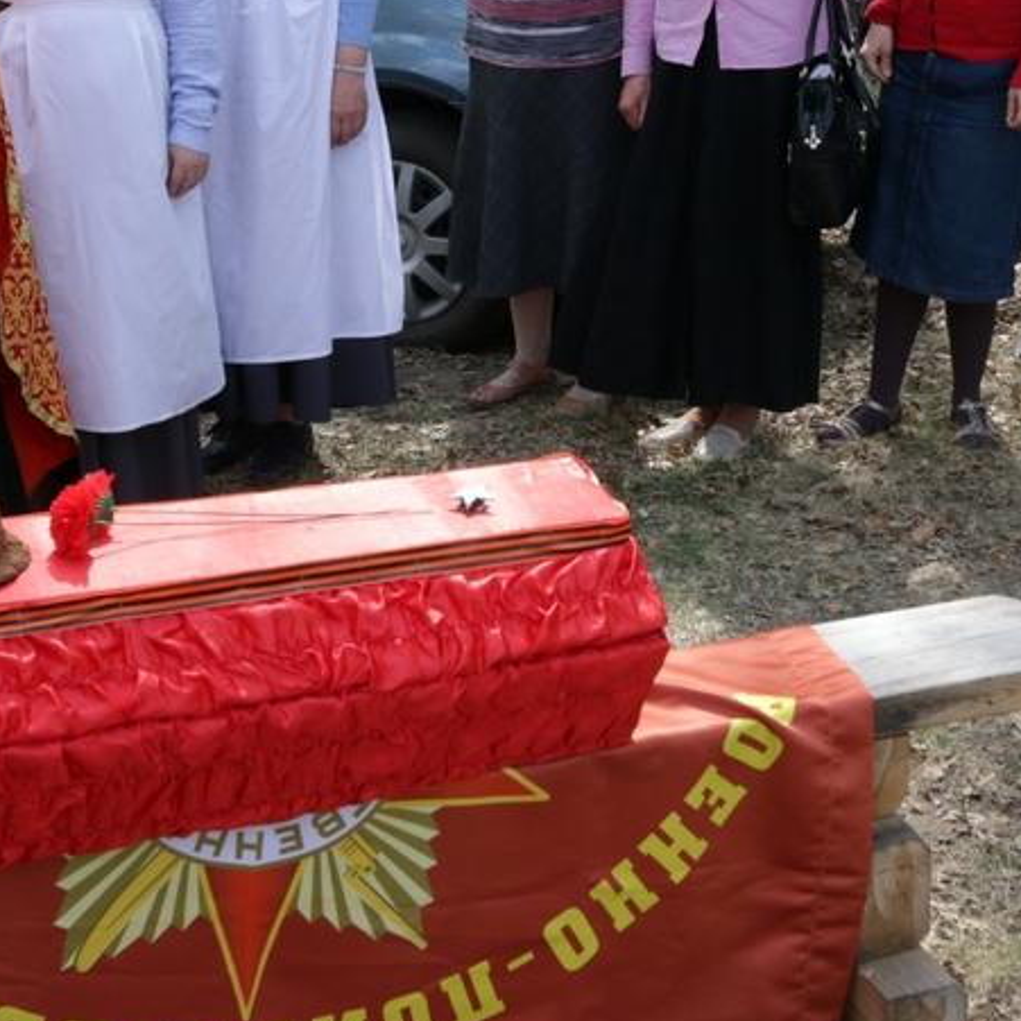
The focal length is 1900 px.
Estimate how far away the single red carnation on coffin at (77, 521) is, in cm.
216.8
